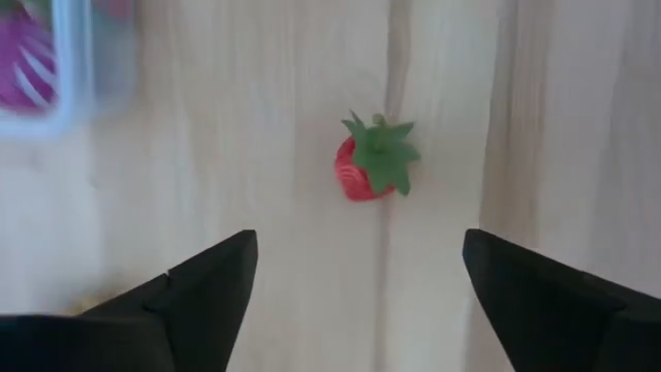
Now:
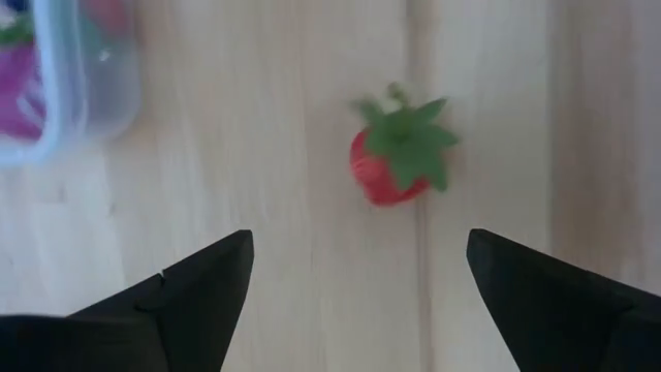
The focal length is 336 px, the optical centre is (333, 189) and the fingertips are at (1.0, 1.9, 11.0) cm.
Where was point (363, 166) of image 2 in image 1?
[348, 171]
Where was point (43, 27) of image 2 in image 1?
[62, 19]
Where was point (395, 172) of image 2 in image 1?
[371, 177]
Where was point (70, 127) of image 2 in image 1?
[77, 108]
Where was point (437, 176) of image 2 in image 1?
[403, 184]
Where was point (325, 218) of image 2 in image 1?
[305, 209]
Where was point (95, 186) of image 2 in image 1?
[80, 161]
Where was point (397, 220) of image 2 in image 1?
[365, 213]
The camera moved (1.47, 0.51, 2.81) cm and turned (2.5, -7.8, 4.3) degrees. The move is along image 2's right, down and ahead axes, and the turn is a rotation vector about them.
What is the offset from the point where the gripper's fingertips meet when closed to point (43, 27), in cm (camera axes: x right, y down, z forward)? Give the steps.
In image 1: (62, 19)
Lens distortion: small
With the camera's turn undone = (62, 19) rotated by (-2.5, 7.8, -4.3) degrees = (125, 68)
Shift in x = 125 − 43 = 82 px
Pixels from centre = 125 − 333 = -208 px
Depth = (focal length × move right − pixels from centre × move ahead) ÷ shift = (336 × 1.47 − (-208) × 2.81) ÷ 82 = (493.92 − (-584.48)) ÷ 82 = 1078.4 ÷ 82 = 13.2 cm
Right of the camera = (x − centre x) × depth ÷ focal length = (43 − 333) × 13.2 ÷ 336 = -11.4 cm
Down from the camera = (y − centre y) × depth ÷ focal length = (27 − 189) × 13.2 ÷ 336 = -6.4 cm
From the fingertips = (right, down, depth) − fingertips = (-11.4, -6.4, 13.2) − (1.0, 1.9, 11.0) = (-12.4, -8.3, 2.2) cm
Is that point where the fingertips would close? no
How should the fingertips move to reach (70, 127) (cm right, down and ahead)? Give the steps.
In image 1: (77, 108)
Lens distortion: small
With the camera's turn undone = (77, 108) rotated by (-2.5, 7.8, -4.3) degrees = (140, 146)
Shift in x = 140 − 70 = 70 px
Pixels from centre = 140 − 333 = -193 px
Depth = (focal length × move right − pixels from centre × move ahead) ÷ shift = (336 × 1.47 − (-193) × 2.81) ÷ 70 = (493.92 − (-542.33)) ÷ 70 = 1036.25 ÷ 70 = 14.8 cm
Right of the camera = (x − centre x) × depth ÷ focal length = (70 − 333) × 14.8 ÷ 336 = -11.6 cm
Down from the camera = (y − centre y) × depth ÷ focal length = (127 − 189) × 14.8 ÷ 336 = -2.7 cm
From the fingertips = (right, down, depth) − fingertips = (-11.6, -2.7, 14.8) − (1.0, 1.9, 11.0) = (-12.6, -4.6, 3.8) cm
Is that point where the fingertips would close? no
